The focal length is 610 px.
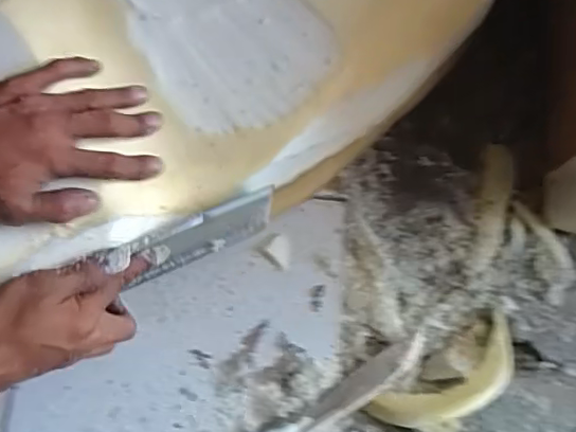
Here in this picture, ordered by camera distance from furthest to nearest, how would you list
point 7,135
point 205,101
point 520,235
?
point 520,235, point 205,101, point 7,135

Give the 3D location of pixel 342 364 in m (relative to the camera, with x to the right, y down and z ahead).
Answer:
(0.047, 0.135, 0.572)

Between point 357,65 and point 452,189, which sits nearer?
point 357,65

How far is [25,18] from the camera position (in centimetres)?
47.2

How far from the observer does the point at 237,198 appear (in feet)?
1.57

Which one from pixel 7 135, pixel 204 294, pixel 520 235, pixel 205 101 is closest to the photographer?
pixel 7 135

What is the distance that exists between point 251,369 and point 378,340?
0.412 feet

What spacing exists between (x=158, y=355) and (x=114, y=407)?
0.06 metres

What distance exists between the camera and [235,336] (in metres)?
0.56

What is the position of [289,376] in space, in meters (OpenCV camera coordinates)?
(-0.001, 0.144, 0.557)

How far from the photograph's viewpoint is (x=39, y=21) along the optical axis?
0.47 metres

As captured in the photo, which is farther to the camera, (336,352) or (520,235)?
(520,235)

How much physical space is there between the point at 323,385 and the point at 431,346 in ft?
0.37

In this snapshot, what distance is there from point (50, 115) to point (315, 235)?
0.28 metres

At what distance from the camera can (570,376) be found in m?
0.61

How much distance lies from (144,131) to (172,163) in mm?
34

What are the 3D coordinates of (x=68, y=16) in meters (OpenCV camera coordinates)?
(-0.182, -0.166, 0.487)

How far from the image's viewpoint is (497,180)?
65.7 centimetres

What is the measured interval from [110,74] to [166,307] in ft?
0.70

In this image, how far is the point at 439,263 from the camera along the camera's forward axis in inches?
24.58

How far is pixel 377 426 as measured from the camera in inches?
22.55

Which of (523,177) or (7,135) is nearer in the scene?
(7,135)

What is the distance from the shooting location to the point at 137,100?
1.580 feet
